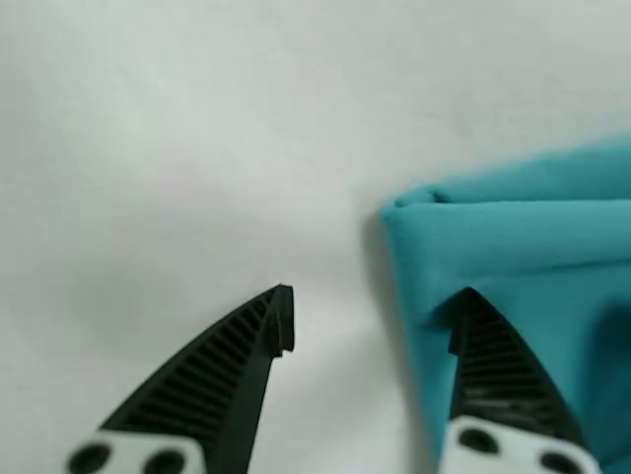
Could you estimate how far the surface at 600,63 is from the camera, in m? The camera is 0.114 metres from the surface at 600,63.
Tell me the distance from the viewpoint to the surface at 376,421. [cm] The surface at 376,421 sits about 15.1 centimetres away.
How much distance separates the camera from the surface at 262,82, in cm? About 11.7 centimetres from the camera.
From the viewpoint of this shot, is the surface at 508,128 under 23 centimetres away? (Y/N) Y
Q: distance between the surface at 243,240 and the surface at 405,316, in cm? They're about 5.4 centimetres apart.
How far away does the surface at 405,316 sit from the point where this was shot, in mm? Close to 135 millimetres.
